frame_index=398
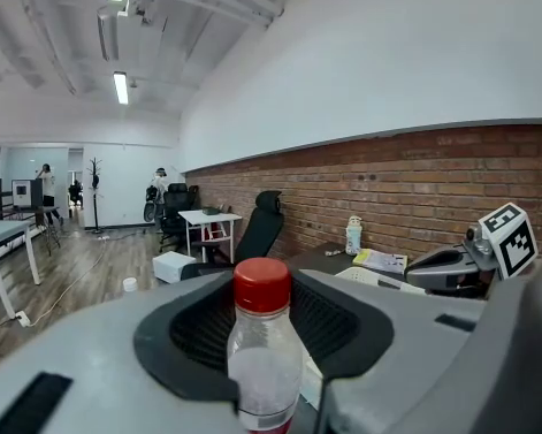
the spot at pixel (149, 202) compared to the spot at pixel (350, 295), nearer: the spot at pixel (350, 295)
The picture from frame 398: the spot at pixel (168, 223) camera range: 2.62 metres
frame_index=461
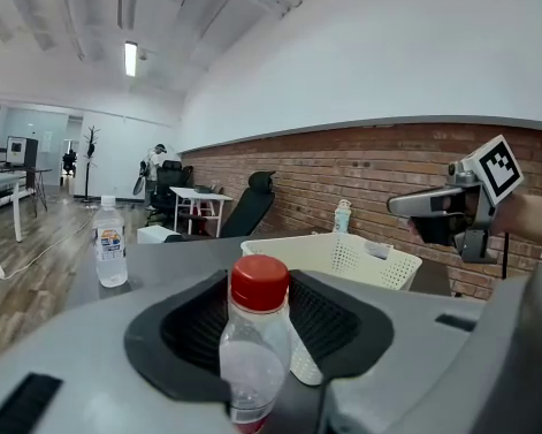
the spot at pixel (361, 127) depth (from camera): 0.93 metres
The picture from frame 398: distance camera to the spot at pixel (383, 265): 0.81 metres
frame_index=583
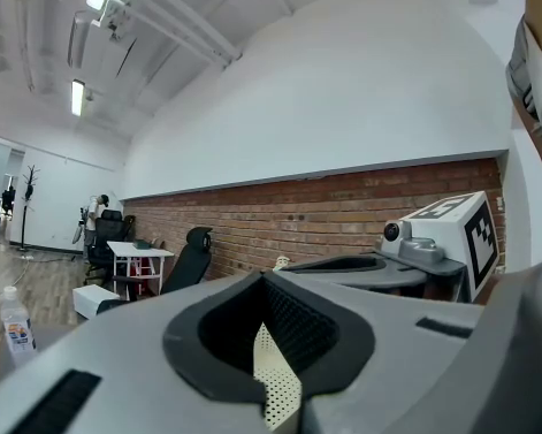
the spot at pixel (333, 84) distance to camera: 0.82 metres
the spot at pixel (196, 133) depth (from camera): 1.57 metres
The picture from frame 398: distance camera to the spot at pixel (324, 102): 0.95 metres
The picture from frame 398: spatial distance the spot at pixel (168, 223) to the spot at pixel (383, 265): 2.88 metres
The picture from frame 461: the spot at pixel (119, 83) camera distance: 2.55 metres
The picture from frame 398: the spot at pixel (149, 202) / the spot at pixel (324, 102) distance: 3.97 metres
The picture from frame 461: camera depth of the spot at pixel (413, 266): 0.36 metres
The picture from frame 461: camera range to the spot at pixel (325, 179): 1.17 metres
